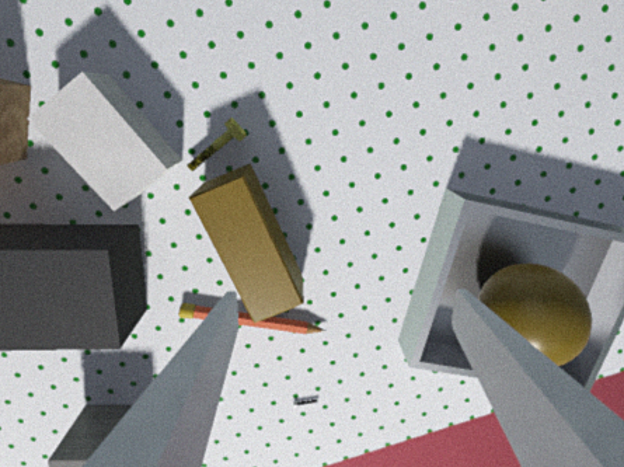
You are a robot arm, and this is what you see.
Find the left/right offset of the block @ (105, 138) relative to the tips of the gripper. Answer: Best guess: 4.9 in to the left.
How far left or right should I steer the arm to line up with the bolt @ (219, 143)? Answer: Close to 2.7 in to the left.
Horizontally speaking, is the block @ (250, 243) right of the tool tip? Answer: No
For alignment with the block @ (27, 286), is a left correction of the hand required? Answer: Yes
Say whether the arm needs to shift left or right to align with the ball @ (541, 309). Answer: Looks like right.
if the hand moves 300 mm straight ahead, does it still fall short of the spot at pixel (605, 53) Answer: No
